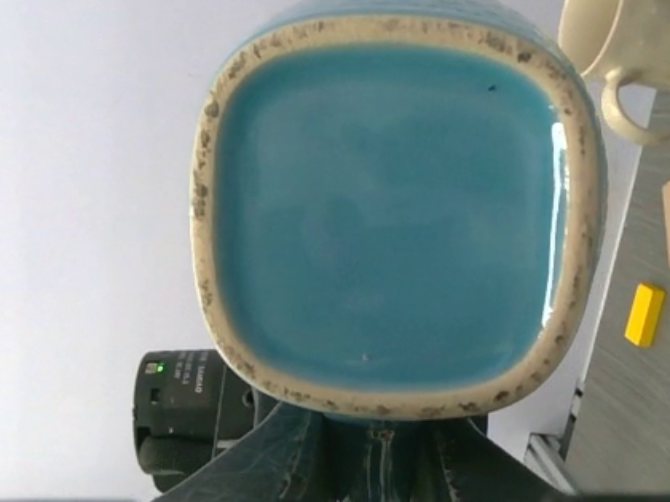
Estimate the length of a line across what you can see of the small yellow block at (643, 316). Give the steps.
Physical span: about 5.2 cm
Endpoints: (636, 344), (652, 286)
Apparent span = sqrt((652 - 636)^2 + (344 - 286)^2) = 60 px
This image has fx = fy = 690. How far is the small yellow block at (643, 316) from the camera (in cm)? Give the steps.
Distance = focal length * physical span / apparent span = 690 * 5.2 / 60 = 59.8 cm
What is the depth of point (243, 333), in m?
0.09
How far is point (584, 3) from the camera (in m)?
0.48
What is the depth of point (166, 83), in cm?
63.3
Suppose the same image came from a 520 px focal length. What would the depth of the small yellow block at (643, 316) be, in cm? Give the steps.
Distance = focal length * physical span / apparent span = 520 * 5.2 / 60 = 45.1 cm
